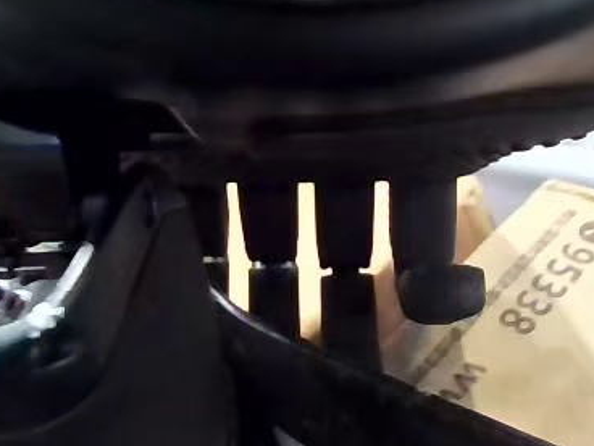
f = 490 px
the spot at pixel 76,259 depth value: 0.043 meters.
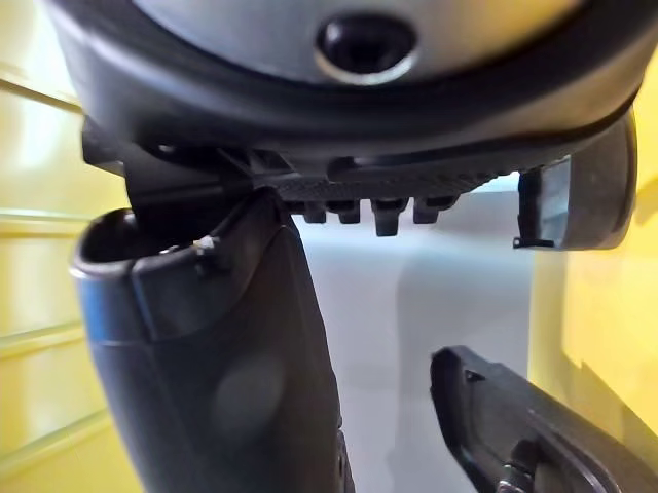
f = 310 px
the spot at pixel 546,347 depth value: 0.120 meters.
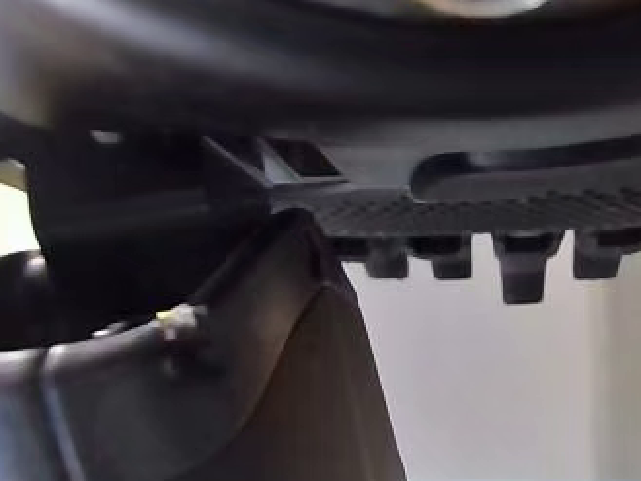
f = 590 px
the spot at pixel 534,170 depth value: 0.064 meters.
